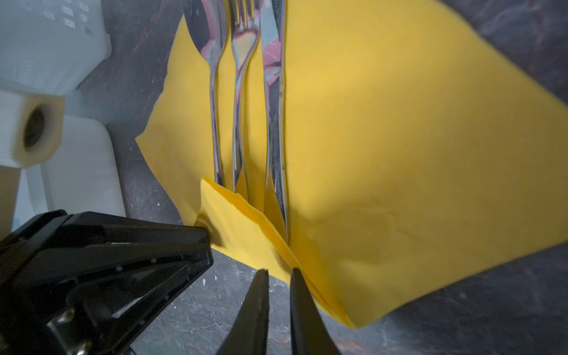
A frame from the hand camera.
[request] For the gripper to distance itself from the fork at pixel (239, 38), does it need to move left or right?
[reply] Right.
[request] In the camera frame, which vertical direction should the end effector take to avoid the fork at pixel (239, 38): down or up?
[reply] Down.
